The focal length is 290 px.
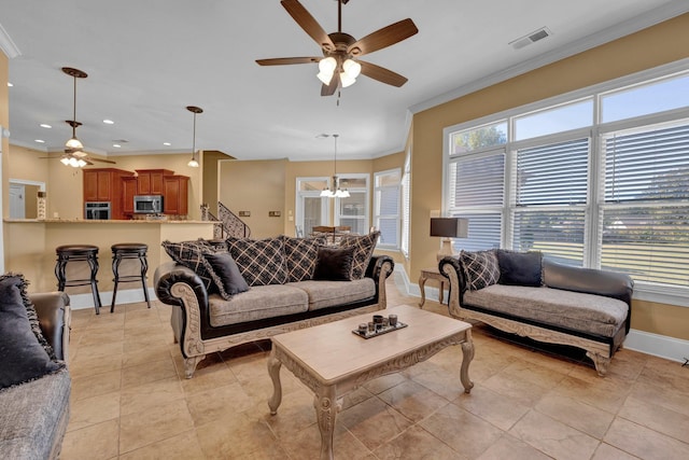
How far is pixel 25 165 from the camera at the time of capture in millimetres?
6945

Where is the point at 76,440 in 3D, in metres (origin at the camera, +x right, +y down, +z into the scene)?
(-1.45, 1.14, 1.58)

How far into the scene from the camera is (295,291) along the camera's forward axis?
2.78m

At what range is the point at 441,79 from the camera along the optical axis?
12.6ft

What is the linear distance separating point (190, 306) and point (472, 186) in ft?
12.3

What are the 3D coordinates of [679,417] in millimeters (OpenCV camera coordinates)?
(2087, 1166, 1812)

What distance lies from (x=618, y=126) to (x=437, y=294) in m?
2.83

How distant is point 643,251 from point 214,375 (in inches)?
157

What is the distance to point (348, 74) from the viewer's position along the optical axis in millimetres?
2301

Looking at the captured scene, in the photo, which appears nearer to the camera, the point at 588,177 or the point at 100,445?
the point at 100,445

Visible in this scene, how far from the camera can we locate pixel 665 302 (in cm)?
265

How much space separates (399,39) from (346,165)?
20.3ft

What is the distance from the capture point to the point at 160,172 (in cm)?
733

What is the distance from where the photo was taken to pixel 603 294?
2727 millimetres

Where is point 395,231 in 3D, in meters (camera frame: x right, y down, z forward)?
(1.32, 0.03, 7.54)

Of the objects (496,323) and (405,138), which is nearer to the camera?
(496,323)

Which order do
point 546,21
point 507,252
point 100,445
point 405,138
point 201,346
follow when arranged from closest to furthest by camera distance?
point 100,445 < point 201,346 < point 546,21 < point 507,252 < point 405,138

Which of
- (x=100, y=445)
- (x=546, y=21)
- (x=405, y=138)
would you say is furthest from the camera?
(x=405, y=138)

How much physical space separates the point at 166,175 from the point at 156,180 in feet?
0.91

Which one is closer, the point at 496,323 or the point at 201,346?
the point at 201,346

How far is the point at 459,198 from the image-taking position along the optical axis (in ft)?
14.1

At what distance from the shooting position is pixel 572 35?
2.96 meters

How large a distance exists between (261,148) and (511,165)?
567cm
